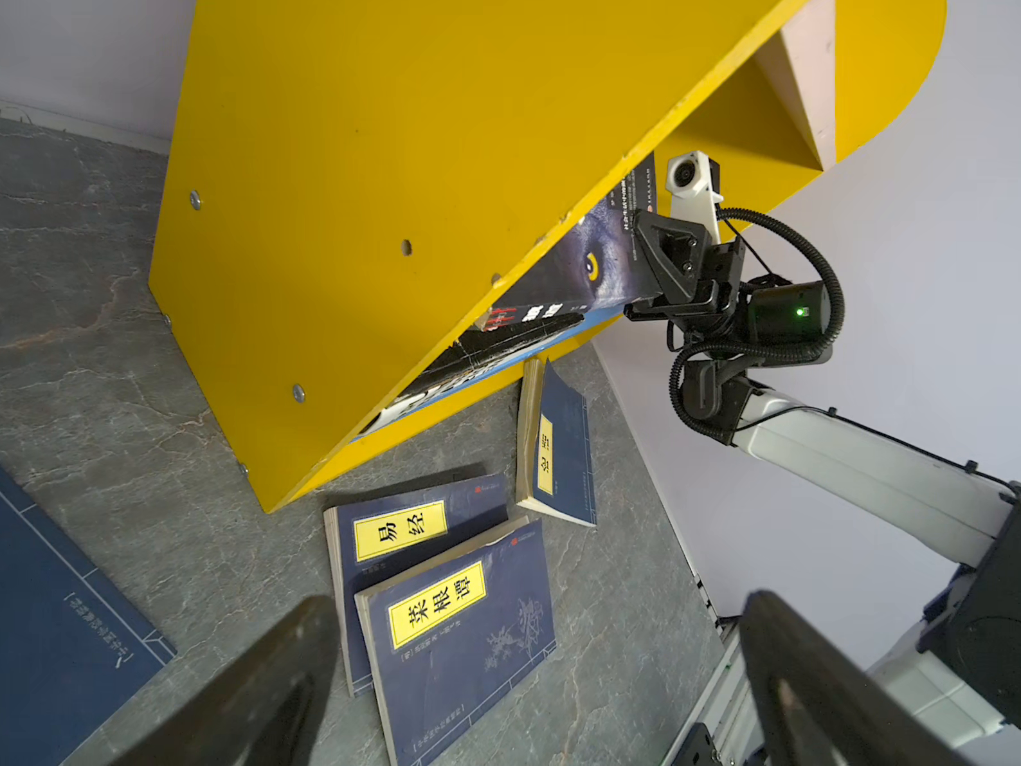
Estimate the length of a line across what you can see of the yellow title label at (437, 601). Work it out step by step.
Actual size ~ 8.9 cm
Edges: (391, 629), (483, 575)
Apparent size = sqrt((483 - 391)**2 + (629 - 575)**2) = 107 px
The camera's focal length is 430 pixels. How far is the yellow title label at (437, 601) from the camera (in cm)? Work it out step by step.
Depth = focal length * actual size / apparent size = 430 * 8.9 / 107 = 35.8 cm
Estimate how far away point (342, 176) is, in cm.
18.4
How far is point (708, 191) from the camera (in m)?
0.389
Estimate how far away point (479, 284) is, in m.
0.159
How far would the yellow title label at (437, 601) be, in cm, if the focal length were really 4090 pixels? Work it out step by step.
Depth = focal length * actual size / apparent size = 4090 * 8.9 / 107 = 340.2 cm
